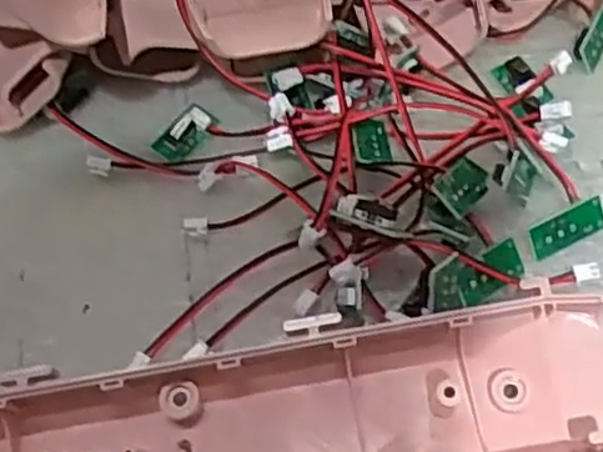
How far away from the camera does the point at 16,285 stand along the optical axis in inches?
12.64

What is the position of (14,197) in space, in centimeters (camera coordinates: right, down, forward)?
(-11.7, -1.1, 34.4)

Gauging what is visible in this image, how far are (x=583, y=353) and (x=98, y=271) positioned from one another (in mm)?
179

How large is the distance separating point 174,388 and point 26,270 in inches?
3.54

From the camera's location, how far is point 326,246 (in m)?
0.30

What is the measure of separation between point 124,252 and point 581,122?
18.8 cm

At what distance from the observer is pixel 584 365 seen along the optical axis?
267 mm

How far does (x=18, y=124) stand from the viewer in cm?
35.9

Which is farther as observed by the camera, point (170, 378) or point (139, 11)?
point (139, 11)

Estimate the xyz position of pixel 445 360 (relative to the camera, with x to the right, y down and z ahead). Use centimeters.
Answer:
(4.8, 4.5, 28.0)

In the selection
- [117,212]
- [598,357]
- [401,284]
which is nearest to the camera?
[598,357]

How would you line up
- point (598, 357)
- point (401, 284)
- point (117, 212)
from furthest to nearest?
point (117, 212), point (401, 284), point (598, 357)

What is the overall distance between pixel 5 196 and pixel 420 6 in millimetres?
194

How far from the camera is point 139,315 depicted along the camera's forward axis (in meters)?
0.31

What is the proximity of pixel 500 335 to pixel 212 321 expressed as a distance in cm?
10.0

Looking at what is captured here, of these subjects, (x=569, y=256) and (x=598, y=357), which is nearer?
(x=598, y=357)

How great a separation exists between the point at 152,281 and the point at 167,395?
0.185ft

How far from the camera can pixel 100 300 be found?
315 mm

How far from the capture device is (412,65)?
33.5cm

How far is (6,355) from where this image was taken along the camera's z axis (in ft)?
1.00

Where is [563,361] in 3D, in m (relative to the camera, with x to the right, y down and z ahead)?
(0.084, 0.043, 0.268)

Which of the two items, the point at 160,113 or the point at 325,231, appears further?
the point at 160,113

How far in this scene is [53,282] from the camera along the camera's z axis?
324mm
